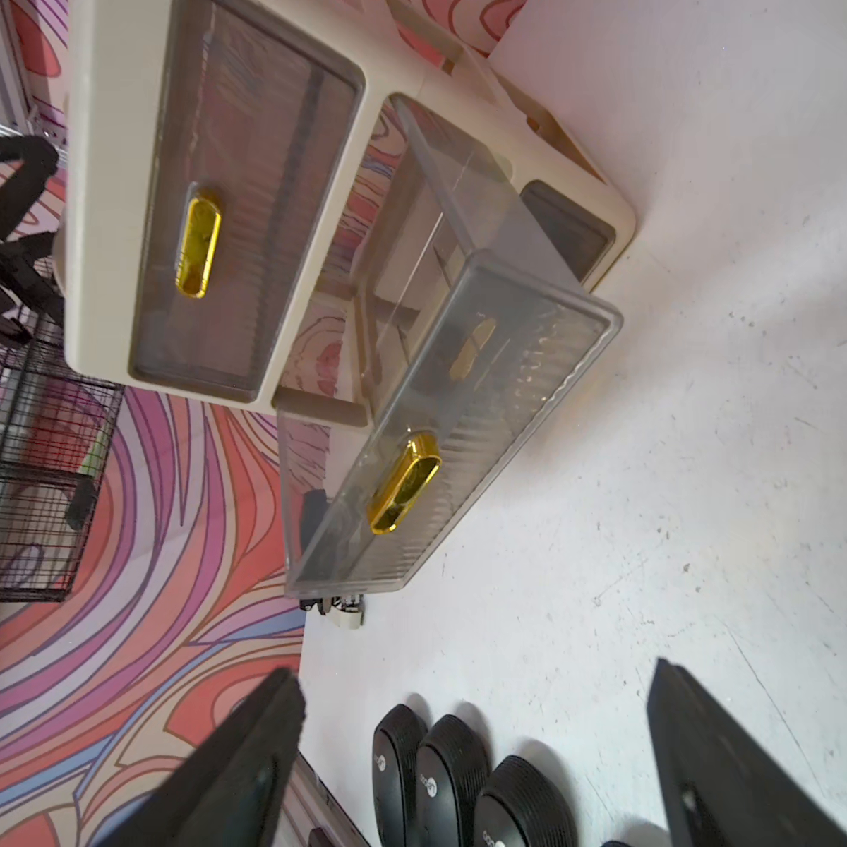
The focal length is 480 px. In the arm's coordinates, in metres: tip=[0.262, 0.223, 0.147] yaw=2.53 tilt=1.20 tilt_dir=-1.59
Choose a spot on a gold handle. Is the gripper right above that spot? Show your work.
Gold handle: at (416, 466)
Spot straight below the gripper: (817, 676)
Gap right in the image ~ -0.074 m
Gap up in the image ~ 0.069 m
Image right, in the arm's axes = (cos(yaw), sin(yaw)) = (cos(2.53), sin(2.53)) = (-0.819, 0.574)
Image up, in the arm's axes = (-sin(yaw), cos(yaw)) = (-0.574, -0.819)
Move = gap right * image right + gap up * image up = -0.074 * (-0.819, 0.574) + 0.069 * (-0.574, -0.819) = (0.021, -0.099) m
Goal = tip + move = (0.262, 0.223) + (0.021, -0.099) = (0.283, 0.124) m
Distance to move = sqrt(0.021**2 + (-0.099)**2) = 0.101 m
Lined up (within 0.02 m)? 0.101 >= 0.02, so no
